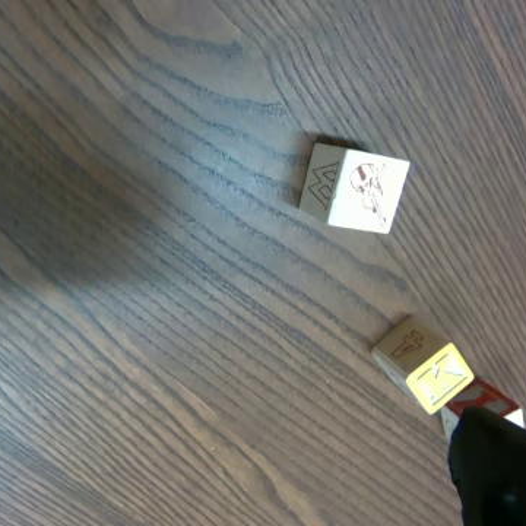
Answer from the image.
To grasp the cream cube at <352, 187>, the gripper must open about 3.9 cm.
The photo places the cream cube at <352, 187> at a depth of 19.0 cm.
